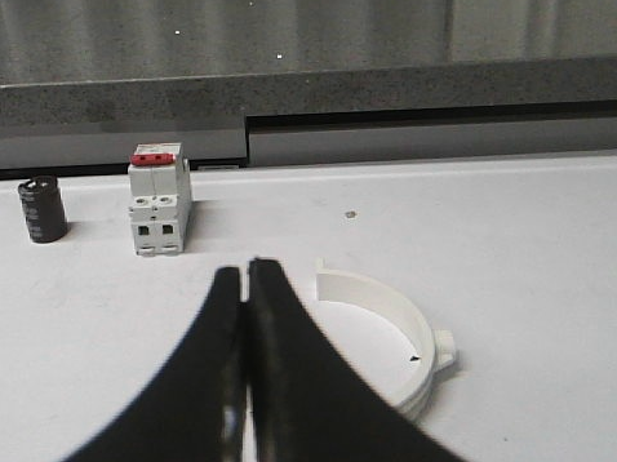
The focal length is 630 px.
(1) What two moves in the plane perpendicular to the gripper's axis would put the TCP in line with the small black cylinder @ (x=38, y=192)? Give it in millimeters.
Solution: left: 161 and down: 138
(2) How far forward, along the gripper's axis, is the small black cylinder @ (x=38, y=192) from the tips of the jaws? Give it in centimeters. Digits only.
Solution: 34.0
